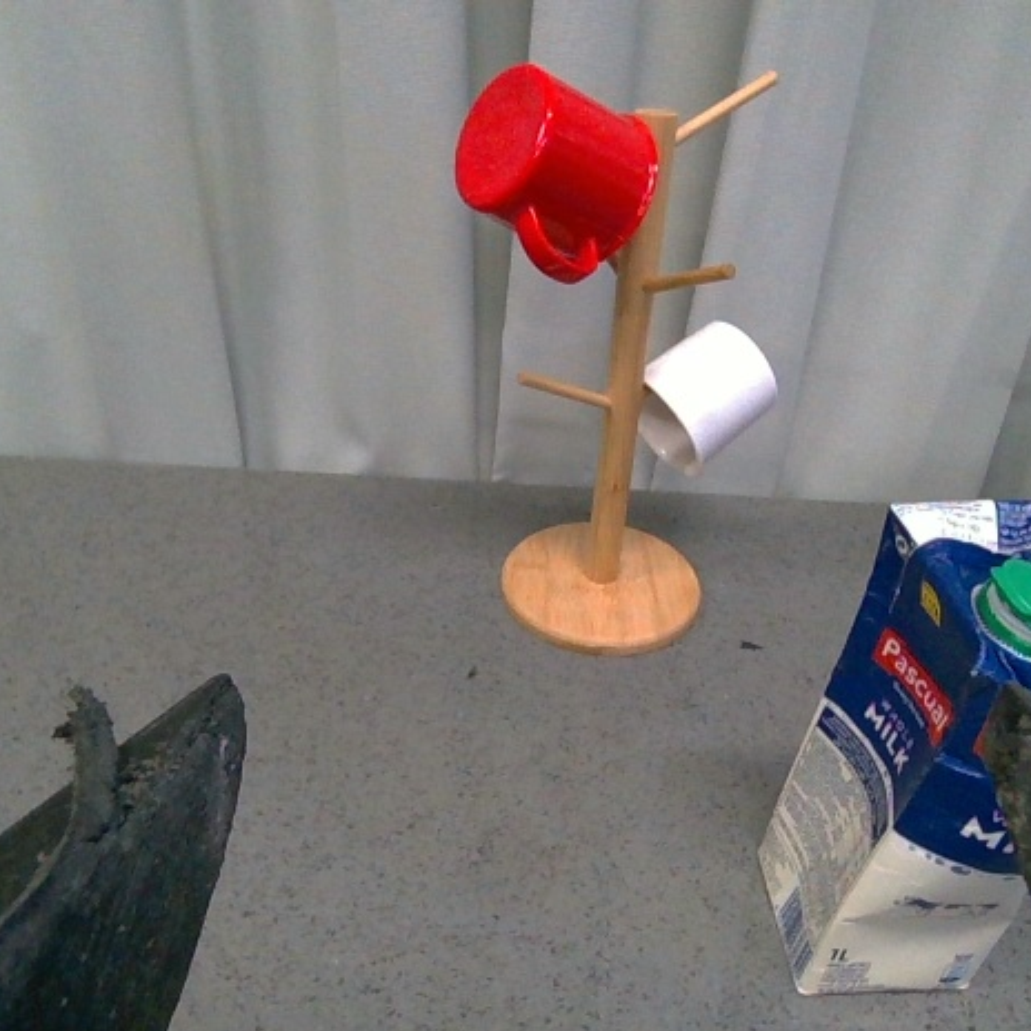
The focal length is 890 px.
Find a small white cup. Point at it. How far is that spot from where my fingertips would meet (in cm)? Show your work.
Where the fingertips would meet: pixel (614, 707), depth ~ 10.2 cm
Small white cup: pixel (712, 387), depth ~ 49.6 cm
Ahead = object depth - fingertip depth = 49.6 - 10.2 = 39.4 cm
Right of the fingertips ~ 9.5 cm
Down from the fingertips ~ -10.7 cm
Straight-line distance = sqrt(ahead**2 + right**2 + down**2) = sqrt(39.4**2 + 9.5**2 + (-10.7)**2) = 41.9 cm
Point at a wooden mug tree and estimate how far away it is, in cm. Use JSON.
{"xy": [598, 587], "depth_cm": 56.8}
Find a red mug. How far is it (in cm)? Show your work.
Position in the image: (563, 167)
Edge pixels: (474, 107), (636, 228)
Apparent size = sqrt((636 - 474)**2 + (228 - 107)**2) = 202 px
Physical size ~ 9.2 cm
Depth = focal length * physical size / apparent size = 890 * 9.2 / 202 = 40.5 cm
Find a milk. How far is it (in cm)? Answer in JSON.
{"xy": [894, 887], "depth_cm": 30.8}
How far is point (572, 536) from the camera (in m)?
0.61
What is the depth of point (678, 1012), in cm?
35.4
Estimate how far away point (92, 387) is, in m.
0.66
